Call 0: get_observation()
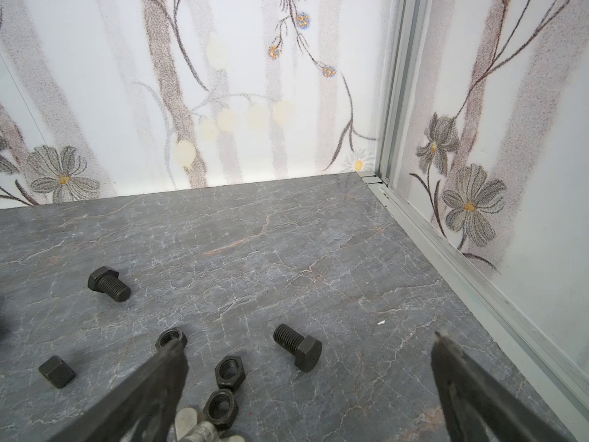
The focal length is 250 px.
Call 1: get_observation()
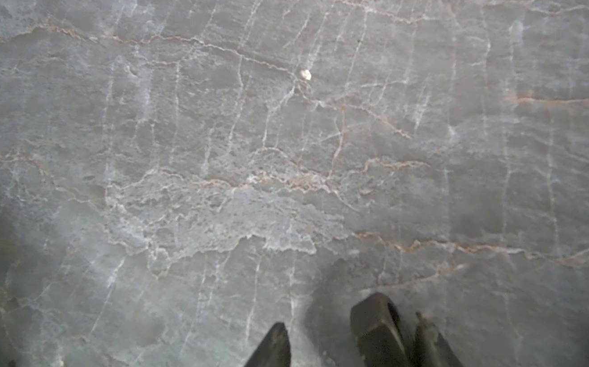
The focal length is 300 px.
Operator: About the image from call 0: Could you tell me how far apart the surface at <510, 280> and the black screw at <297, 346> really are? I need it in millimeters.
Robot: 280
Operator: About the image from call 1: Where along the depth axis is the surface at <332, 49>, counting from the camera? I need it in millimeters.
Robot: 117
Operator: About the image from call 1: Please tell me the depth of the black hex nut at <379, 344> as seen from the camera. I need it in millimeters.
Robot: 83
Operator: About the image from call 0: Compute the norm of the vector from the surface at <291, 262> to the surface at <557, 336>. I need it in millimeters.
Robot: 294
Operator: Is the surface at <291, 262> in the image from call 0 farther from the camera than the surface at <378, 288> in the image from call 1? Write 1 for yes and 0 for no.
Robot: 1
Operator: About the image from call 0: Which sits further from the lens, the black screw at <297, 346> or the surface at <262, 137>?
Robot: surface at <262, 137>
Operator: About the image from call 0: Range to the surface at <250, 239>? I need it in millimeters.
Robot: 343
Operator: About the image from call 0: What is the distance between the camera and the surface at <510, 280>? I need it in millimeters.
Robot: 297
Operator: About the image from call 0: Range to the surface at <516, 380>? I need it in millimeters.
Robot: 192
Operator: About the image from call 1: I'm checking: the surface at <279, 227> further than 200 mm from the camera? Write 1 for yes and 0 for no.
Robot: 0
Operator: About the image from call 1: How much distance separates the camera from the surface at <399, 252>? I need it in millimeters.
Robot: 100
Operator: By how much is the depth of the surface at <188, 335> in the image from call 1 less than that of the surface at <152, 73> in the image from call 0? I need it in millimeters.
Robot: 276
